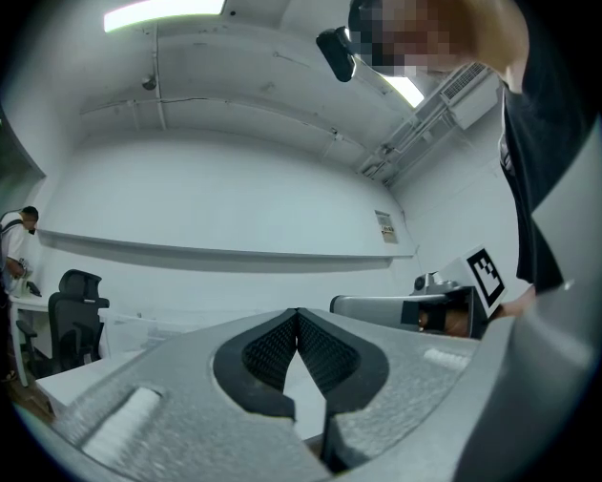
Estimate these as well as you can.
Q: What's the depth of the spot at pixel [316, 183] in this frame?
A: ~1.79 m
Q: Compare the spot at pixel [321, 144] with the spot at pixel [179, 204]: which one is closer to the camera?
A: the spot at pixel [179, 204]
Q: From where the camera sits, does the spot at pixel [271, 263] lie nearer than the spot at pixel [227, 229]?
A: no
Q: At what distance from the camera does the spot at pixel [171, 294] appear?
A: ~0.90 m
